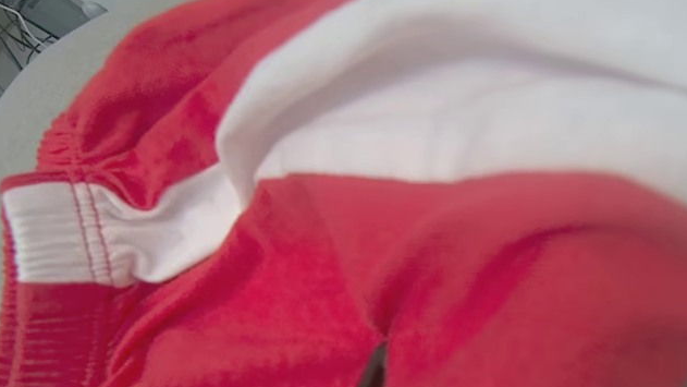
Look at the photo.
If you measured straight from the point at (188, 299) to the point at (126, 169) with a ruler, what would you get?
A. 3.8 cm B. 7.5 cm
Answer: A
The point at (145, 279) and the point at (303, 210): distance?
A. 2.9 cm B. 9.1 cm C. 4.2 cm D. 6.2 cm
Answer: C
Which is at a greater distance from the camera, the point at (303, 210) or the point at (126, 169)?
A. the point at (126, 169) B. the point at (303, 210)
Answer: A
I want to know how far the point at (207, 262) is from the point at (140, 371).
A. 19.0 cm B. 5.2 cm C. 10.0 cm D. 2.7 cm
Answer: D
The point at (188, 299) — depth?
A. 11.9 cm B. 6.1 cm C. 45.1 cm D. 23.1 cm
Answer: A
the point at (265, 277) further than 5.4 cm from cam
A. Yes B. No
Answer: A
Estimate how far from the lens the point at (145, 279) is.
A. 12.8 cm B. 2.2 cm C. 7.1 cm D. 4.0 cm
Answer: A
